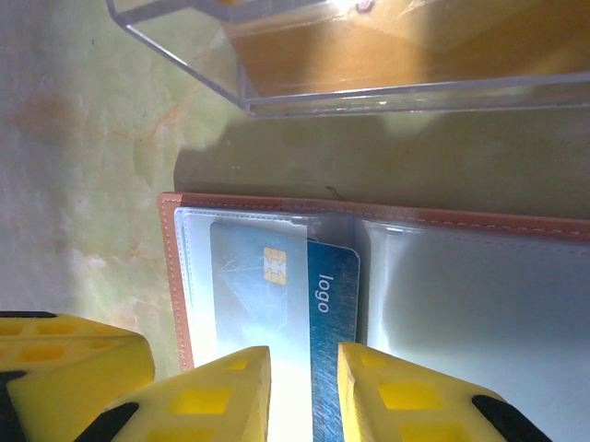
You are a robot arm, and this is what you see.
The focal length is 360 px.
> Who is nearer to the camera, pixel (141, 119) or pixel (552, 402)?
Pixel (552, 402)
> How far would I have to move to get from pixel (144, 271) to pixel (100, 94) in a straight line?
8.3 cm
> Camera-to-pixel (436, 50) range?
8.3 cm
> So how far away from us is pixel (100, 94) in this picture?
15.9 cm
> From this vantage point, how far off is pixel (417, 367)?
7.5 cm
